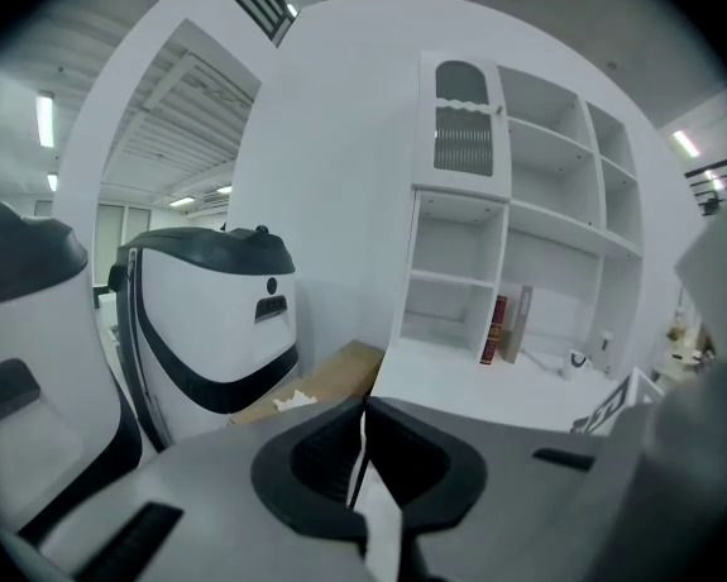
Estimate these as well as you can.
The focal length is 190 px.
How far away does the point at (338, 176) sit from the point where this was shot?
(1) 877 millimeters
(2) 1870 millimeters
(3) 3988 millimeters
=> (1) 877 millimeters
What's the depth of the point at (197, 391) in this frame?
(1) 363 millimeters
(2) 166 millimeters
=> (1) 363 millimeters
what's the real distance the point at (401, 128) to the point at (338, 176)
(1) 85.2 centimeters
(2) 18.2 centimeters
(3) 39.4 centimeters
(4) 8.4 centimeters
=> (3) 39.4 centimeters
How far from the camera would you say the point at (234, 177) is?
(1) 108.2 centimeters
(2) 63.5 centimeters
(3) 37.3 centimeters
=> (1) 108.2 centimeters
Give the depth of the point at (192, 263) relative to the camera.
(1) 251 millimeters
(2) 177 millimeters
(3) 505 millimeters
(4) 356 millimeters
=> (4) 356 millimeters
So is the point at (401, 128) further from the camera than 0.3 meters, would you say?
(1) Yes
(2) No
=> (1) Yes
